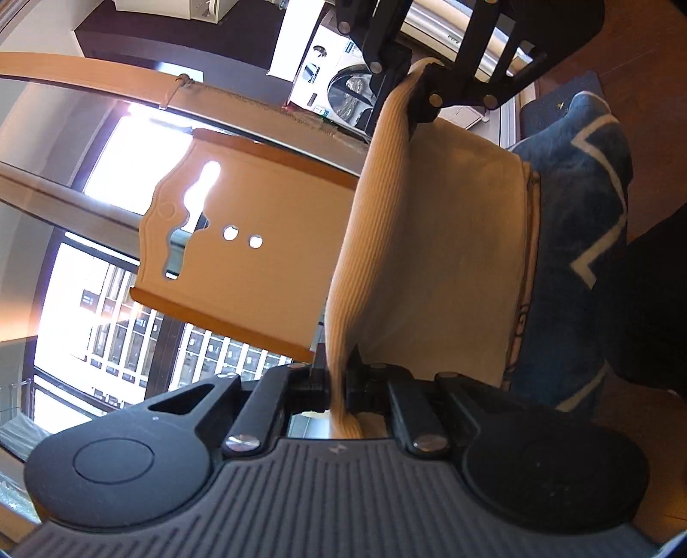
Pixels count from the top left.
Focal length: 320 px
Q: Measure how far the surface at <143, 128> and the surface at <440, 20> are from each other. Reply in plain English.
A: The segment joining the surface at <143, 128> and the surface at <440, 20> has a length of 7.2 ft.
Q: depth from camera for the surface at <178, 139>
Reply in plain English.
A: The image puts the surface at <178, 139> at a depth of 6.8 ft.
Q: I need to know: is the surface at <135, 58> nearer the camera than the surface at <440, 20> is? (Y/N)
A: N
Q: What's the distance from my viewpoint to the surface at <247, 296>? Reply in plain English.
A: The estimated depth of the surface at <247, 296> from the camera is 1.9 ft.
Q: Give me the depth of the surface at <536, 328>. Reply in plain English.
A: The surface at <536, 328> appears at a camera distance of 0.9 ft.
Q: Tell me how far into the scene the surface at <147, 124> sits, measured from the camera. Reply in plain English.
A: In camera coordinates, the surface at <147, 124> has a depth of 6.5 ft.
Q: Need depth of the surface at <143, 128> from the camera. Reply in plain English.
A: The range from the camera to the surface at <143, 128> is 6.5 ft.
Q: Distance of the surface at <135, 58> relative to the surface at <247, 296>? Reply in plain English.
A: The actual distance between the surface at <247, 296> and the surface at <135, 58> is close to 6.9 ft.
